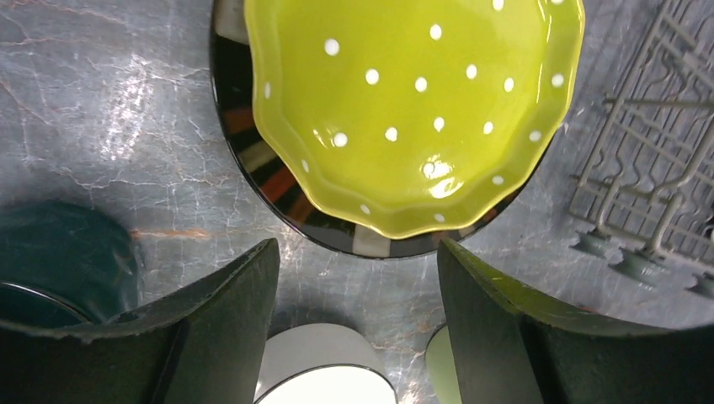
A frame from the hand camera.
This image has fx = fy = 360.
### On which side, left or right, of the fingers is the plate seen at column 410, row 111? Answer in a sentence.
For the plate seen at column 410, row 111, it's right.

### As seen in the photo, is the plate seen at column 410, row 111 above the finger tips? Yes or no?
Yes.

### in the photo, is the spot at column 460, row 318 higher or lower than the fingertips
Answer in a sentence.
In the photo, the spot at column 460, row 318 appears lower than the fingertips.

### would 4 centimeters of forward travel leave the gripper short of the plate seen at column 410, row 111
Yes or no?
Yes

